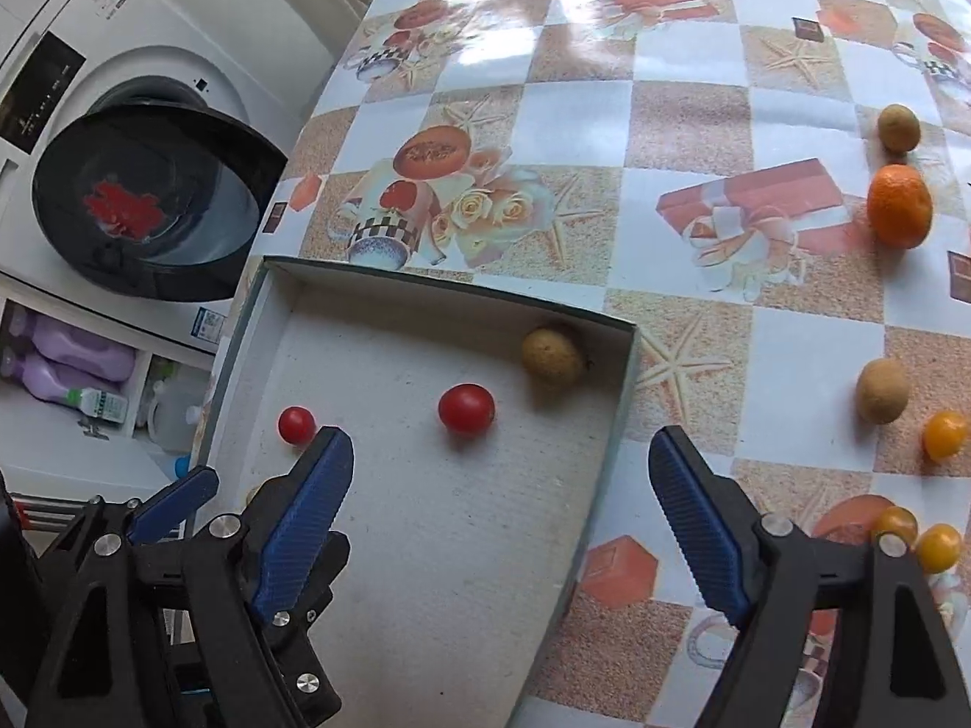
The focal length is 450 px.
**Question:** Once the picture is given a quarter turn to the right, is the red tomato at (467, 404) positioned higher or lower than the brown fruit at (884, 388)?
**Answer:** higher

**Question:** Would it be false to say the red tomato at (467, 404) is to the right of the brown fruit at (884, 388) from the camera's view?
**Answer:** yes

